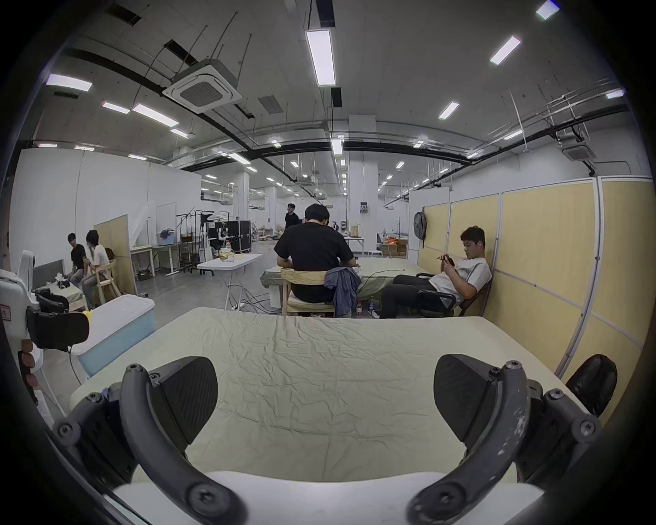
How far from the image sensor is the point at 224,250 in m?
1.738

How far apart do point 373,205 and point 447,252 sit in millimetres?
4565

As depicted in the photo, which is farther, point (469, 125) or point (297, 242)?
point (469, 125)

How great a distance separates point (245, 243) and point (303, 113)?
205.54 inches

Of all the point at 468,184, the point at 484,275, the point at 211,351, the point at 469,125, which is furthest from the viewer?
the point at 468,184

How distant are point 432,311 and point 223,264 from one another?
181.1 centimetres

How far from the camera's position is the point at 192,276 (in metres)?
3.701

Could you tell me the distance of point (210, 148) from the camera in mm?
5714

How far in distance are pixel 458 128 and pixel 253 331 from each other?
902.2 centimetres

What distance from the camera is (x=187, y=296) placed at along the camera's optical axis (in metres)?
2.573

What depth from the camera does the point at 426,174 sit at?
24.793 ft

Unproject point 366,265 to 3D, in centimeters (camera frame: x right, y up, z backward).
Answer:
(50.8, -2.7, -257.9)

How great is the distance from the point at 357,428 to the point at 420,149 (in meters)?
7.197

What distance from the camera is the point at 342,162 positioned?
266.29 inches

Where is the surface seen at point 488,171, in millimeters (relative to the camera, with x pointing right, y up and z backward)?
(6208, 3576, -5272)

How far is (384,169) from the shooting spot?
23.468 feet

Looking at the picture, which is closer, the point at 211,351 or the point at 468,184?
the point at 211,351

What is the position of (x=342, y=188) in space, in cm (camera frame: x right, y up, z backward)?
(54.2, 293.3, -726.1)

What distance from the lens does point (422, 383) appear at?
1.853 ft

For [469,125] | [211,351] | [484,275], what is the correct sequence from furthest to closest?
[469,125], [484,275], [211,351]

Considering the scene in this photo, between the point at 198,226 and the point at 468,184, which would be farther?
the point at 468,184

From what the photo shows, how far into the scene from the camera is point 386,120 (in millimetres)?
5912

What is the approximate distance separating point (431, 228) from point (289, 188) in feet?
21.013
